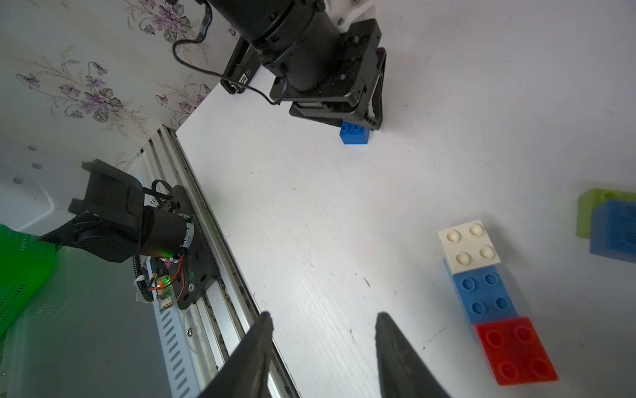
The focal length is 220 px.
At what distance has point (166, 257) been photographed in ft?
1.062

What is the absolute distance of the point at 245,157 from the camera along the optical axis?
0.360 m

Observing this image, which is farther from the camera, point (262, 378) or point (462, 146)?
point (462, 146)

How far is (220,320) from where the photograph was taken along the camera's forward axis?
0.911 feet

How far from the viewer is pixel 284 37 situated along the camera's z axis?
0.160 m

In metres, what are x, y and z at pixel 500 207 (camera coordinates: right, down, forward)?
(0.163, 0.008, 0.198)

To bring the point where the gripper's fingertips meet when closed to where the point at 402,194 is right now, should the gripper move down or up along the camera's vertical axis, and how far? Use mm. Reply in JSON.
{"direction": "up", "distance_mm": 54}

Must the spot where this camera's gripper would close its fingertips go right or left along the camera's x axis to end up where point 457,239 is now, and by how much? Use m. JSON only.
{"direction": "right", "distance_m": 0.114}

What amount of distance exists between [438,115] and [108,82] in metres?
0.576

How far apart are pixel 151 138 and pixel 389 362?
629mm

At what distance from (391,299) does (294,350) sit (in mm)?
111

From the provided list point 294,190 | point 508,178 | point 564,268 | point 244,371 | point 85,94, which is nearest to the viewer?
point 244,371

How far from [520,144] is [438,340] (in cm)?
18.2

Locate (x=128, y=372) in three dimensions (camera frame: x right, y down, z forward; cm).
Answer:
(-26.4, 22.7, 31.0)

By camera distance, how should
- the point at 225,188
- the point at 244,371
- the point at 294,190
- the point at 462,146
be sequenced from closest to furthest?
1. the point at 244,371
2. the point at 462,146
3. the point at 294,190
4. the point at 225,188

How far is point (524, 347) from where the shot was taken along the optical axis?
5.60 inches

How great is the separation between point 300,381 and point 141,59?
0.576 m

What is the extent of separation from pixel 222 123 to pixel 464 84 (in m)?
0.384

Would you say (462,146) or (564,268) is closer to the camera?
(564,268)

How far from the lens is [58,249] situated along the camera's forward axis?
0.516 meters

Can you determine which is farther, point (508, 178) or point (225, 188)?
point (225, 188)

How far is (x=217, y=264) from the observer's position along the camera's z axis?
0.309 meters

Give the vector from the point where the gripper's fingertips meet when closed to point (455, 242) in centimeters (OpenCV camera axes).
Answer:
(11.2, -1.7, 8.7)

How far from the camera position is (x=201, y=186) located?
38.1 centimetres

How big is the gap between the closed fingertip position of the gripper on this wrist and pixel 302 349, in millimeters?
163

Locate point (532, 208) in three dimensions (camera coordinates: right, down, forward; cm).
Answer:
(18.3, 0.8, 18.9)

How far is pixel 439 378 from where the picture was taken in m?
0.178
